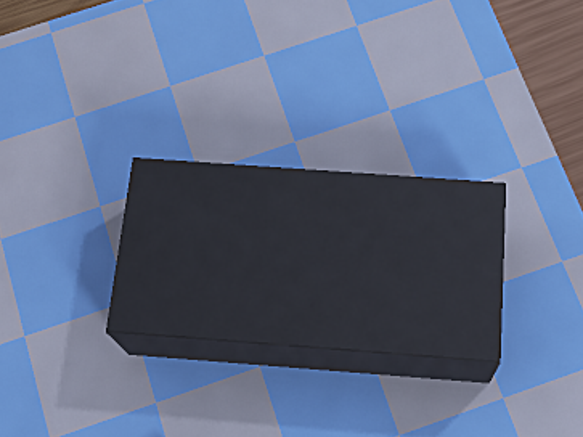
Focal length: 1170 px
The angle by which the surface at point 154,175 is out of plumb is 90 degrees.
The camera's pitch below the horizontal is 72 degrees.
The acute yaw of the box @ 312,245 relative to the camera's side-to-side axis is 5 degrees.
